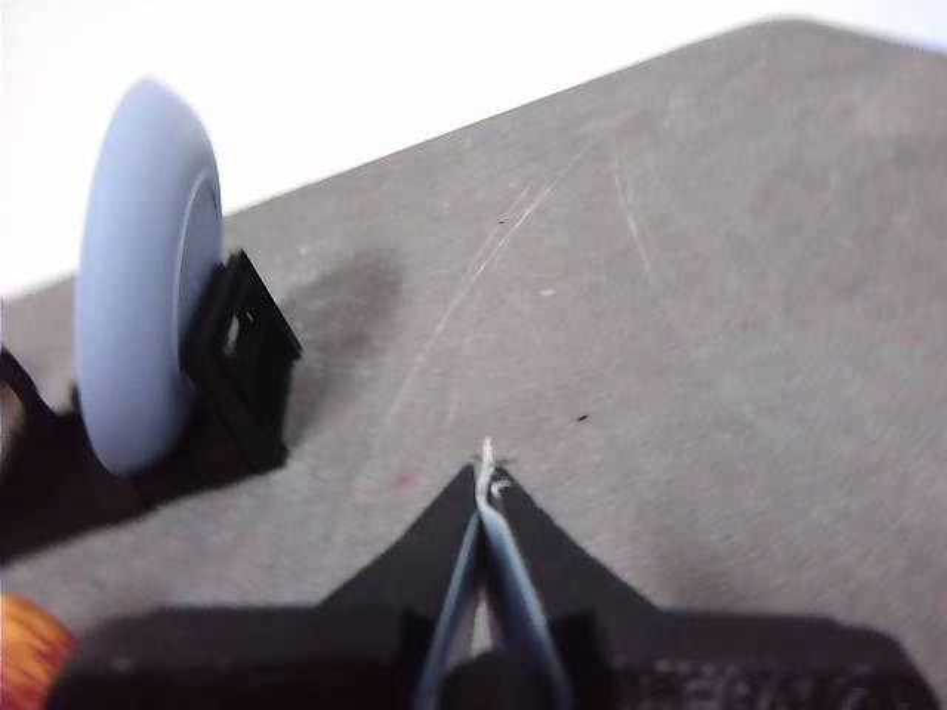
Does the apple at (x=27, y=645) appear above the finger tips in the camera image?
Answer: No.
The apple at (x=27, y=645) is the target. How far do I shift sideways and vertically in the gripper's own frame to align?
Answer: It's 0.161m to the left and 0.109m down.
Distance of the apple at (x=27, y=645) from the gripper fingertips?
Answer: That's about 0.206m.
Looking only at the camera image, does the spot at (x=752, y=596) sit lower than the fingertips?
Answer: Yes.
